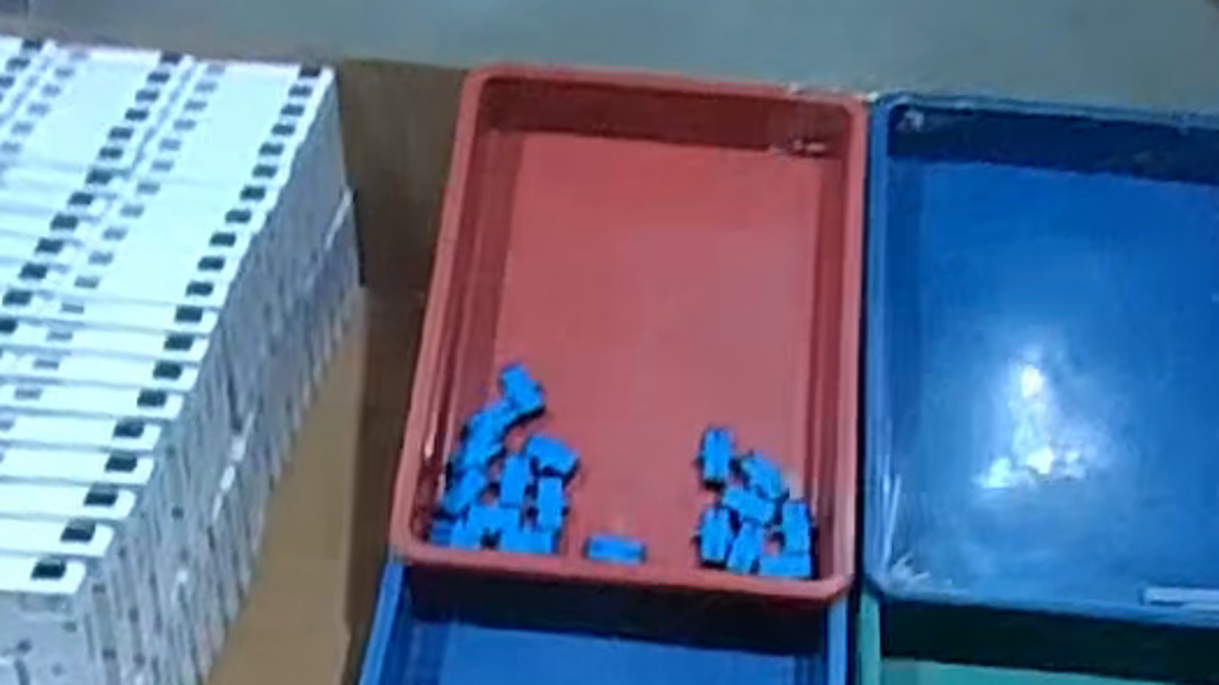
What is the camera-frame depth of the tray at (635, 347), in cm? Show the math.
Edges: (628, 72), (628, 586)
Actual span across the view ≈ 29.6 cm
Span in pixels = 586 - 72 = 514 px
Focal length ≈ 1450 px
Depth = focal length * actual span / span in pixels = 1450 * 29.6 / 514 = 83.5 cm
